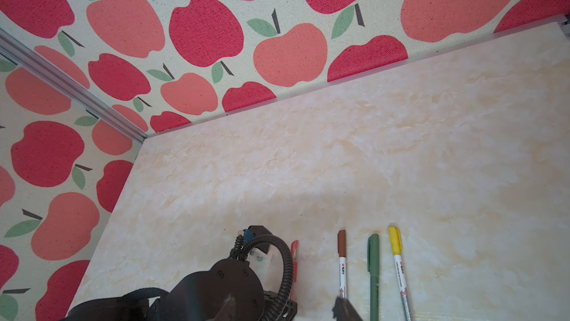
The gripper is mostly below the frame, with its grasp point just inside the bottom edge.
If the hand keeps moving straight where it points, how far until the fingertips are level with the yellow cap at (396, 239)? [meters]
0.196 meters
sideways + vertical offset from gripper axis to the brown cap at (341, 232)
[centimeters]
right: 9.8 centimeters / down: 14.3 centimeters
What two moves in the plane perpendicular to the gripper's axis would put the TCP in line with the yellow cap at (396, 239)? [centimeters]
right: 16.9 centimeters / down: 12.8 centimeters
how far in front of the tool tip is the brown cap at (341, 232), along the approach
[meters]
0.232 meters
